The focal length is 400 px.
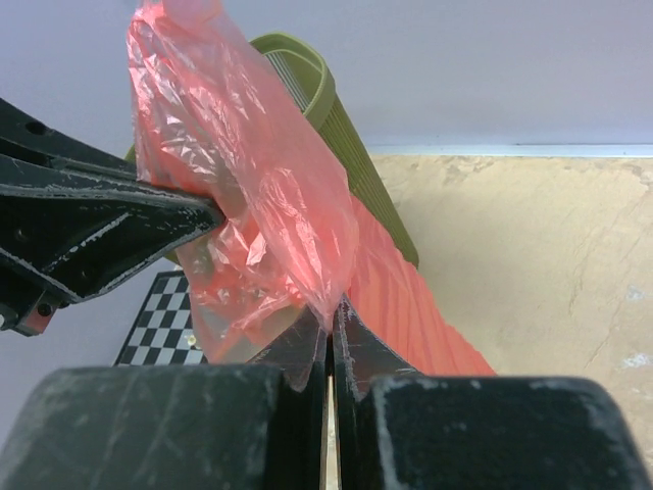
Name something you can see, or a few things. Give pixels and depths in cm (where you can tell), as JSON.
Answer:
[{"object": "bin", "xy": [337, 112], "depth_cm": 35.0}, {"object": "film", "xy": [244, 184]}]

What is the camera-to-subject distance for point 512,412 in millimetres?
31

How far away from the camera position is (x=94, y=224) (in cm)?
16.3

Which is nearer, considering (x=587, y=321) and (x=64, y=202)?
(x=64, y=202)

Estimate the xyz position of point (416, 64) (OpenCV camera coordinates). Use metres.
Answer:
(0.115, -0.261, 0.559)

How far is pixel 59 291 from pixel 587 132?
1.960 ft

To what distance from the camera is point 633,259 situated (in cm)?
42.2

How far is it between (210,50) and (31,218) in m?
0.098

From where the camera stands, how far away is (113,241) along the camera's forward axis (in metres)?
0.171

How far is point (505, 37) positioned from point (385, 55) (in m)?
0.168

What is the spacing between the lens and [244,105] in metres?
0.143

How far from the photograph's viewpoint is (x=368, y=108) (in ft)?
2.234

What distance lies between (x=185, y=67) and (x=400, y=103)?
55.1 centimetres

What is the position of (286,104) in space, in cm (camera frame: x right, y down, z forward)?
(-1.9, -5.8, 15.8)

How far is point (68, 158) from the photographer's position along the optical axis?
16.3cm

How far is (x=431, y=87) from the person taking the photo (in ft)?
1.905

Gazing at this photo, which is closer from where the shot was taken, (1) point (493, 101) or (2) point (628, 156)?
(2) point (628, 156)
